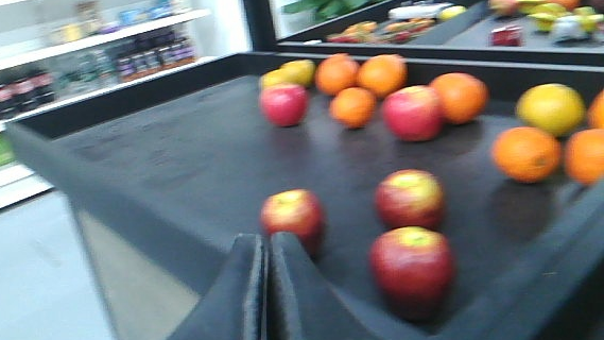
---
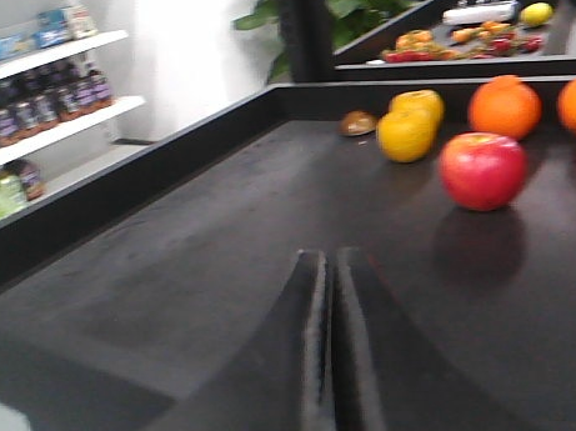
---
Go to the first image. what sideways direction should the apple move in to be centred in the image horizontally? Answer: left
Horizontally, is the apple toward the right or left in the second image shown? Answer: right
